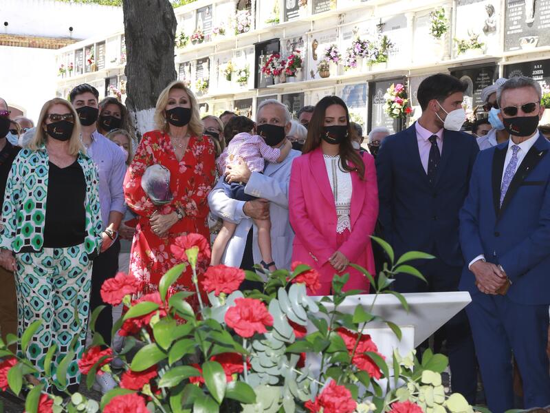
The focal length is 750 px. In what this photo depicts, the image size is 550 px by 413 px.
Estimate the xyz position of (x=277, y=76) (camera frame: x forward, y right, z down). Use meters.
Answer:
(18.55, 0.06, -3.21)

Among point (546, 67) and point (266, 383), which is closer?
point (266, 383)

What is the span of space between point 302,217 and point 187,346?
2.92 m

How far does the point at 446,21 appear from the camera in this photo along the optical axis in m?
13.5

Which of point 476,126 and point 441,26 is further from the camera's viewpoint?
point 441,26

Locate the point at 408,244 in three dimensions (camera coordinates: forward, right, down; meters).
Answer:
(4.30, 0.76, 0.21)

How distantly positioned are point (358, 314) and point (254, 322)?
0.27 m

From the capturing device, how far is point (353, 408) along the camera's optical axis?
1407 millimetres

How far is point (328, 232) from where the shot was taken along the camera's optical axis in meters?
4.26

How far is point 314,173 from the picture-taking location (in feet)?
14.2

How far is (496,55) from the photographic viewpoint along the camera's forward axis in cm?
1248

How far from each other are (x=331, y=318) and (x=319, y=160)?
2.77 m

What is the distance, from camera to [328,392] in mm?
1416

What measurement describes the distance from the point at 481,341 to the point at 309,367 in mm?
2449

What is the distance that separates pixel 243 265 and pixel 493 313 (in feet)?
5.11

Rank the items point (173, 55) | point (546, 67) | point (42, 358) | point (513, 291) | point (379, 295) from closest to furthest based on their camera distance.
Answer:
point (379, 295) → point (513, 291) → point (42, 358) → point (173, 55) → point (546, 67)

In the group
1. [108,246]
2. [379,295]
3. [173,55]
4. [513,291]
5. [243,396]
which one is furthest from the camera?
[173,55]

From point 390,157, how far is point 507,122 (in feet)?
2.75

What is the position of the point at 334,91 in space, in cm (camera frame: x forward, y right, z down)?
(1683, 133, -257)

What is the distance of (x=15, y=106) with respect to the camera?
102 feet

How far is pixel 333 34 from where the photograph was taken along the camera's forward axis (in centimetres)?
1677

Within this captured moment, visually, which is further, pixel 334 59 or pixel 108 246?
pixel 334 59

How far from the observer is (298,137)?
245 inches
